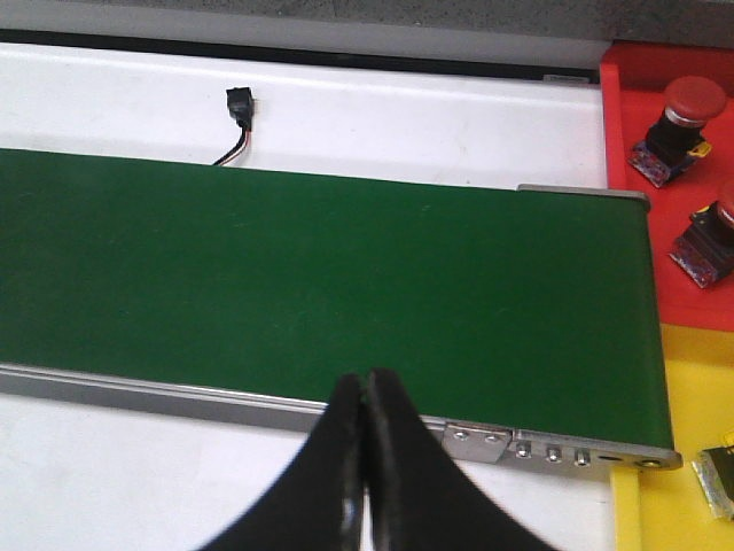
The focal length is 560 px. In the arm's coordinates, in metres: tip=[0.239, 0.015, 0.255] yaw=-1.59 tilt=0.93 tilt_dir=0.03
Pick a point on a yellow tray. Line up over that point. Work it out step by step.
Yellow tray: pixel (661, 507)
Spot straight below the gripper: (404, 536)
Offset right in the picture ~ 0.145 m
Offset up in the picture ~ 0.020 m
Picture right, in the arm's axes = (cos(yaw), sin(yaw)) = (cos(-1.59), sin(-1.59)) = (-0.019, -1.000)
Picture up, in the arm's axes = (-sin(yaw), cos(yaw)) = (1.000, -0.019)
Move = offset right * picture right + offset up * picture up = 0.145 * (-0.019, -1.000) + 0.020 * (1.000, -0.019) = (0.017, -0.145) m
New position = tip + move = (0.239, 0.015) + (0.017, -0.145) = (0.256, -0.130) m
Length of the move = sqrt(0.017**2 + (-0.145)**2) = 0.146 m
Lined up before moving (within 0.02 m)? 0.146 >= 0.02, so no
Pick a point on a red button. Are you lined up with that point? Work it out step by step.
Red button: pixel (696, 98)
Spot straight below the gripper: (404, 536)
Offset right in the picture ~ 0.207 m
Offset up in the picture ~ 0.257 m
Picture right, in the arm's axes = (cos(yaw), sin(yaw)) = (cos(-1.59), sin(-1.59)) = (-0.019, -1.000)
Picture up, in the arm's axes = (-sin(yaw), cos(yaw)) = (1.000, -0.019)
Move = offset right * picture right + offset up * picture up = 0.207 * (-0.019, -1.000) + 0.257 * (1.000, -0.019) = (0.253, -0.212) m
New position = tip + move = (0.239, 0.015) + (0.253, -0.212) = (0.492, -0.197) m
Length of the move = sqrt(0.253**2 + (-0.212)**2) = 0.330 m
Lined up (within 0.02 m)? 0.330 >= 0.02, so no
